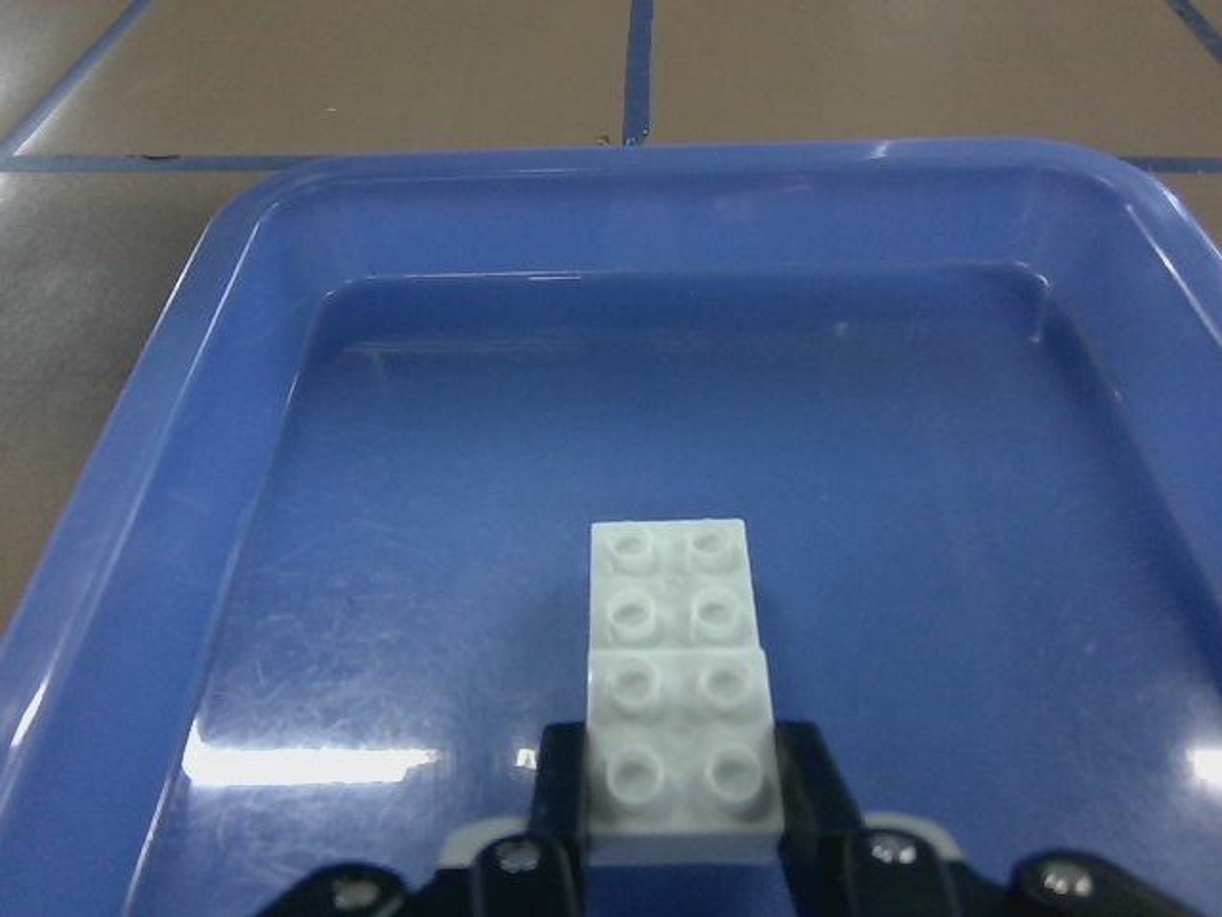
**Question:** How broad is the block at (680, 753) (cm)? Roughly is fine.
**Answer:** It measures about 3 centimeters.

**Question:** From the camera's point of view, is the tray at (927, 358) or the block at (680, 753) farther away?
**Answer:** Farther: the tray

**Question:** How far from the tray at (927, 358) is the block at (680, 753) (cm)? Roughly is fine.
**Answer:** My estimate is 14 centimeters.

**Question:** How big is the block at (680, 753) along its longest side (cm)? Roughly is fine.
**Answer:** About 7 centimeters, I think.

